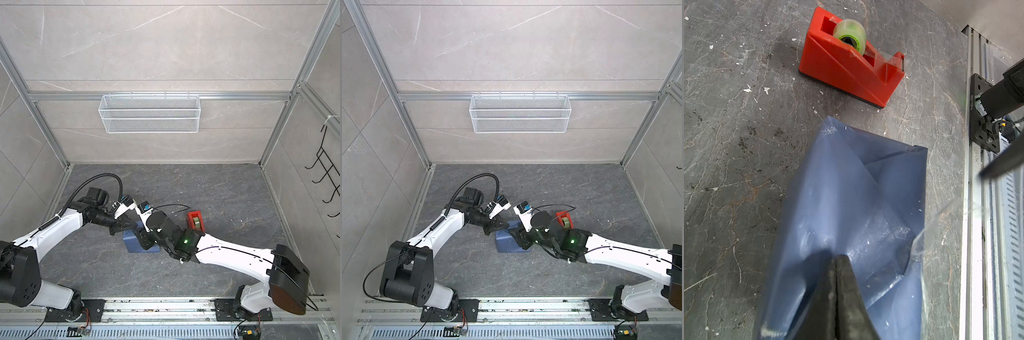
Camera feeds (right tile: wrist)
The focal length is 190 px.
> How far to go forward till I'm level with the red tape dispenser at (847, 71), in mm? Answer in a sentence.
Along where the gripper points, the separation between its tips and the red tape dispenser at (847, 71) is 238 millimetres.
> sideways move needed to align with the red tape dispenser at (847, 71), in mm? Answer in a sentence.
Lining my fingers up with the red tape dispenser at (847, 71) takes a sideways move of 16 millimetres to the right.
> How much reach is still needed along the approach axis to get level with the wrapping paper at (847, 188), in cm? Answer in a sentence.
Counting only the direction the gripper points, the wrapping paper at (847, 188) is ahead of the jaw tips by 2.3 centimetres.
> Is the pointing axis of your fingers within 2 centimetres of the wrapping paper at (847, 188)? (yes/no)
No.
